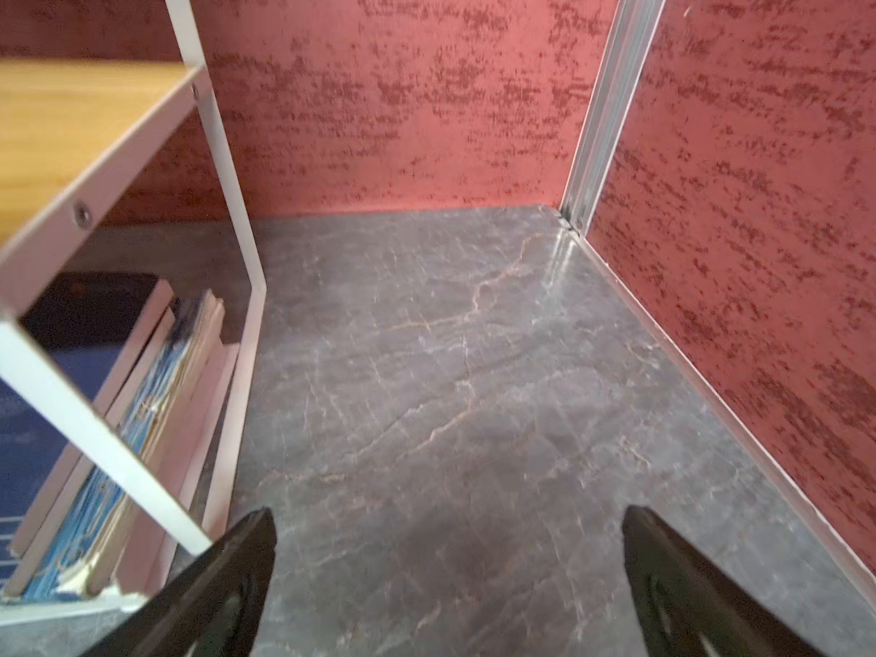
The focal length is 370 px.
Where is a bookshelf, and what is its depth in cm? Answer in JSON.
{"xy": [50, 135], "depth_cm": 13.2}
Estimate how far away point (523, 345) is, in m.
0.30
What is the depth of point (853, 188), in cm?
23.9
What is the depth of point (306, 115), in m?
0.39
